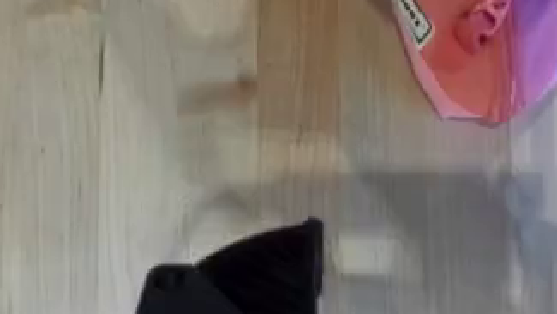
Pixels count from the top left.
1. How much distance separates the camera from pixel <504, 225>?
Around 321 millimetres.
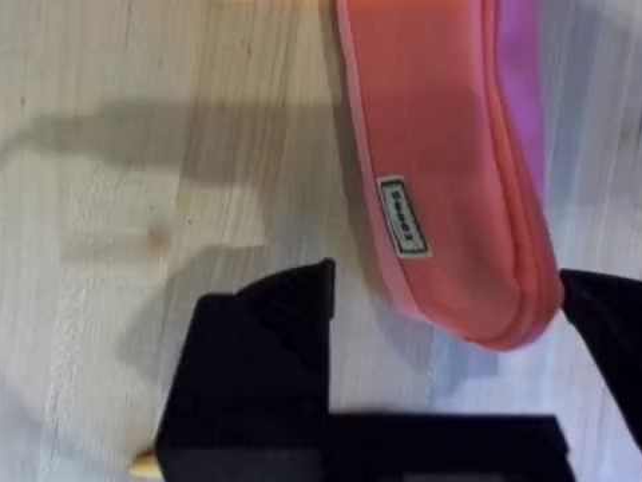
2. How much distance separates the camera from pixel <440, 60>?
Around 163 millimetres.
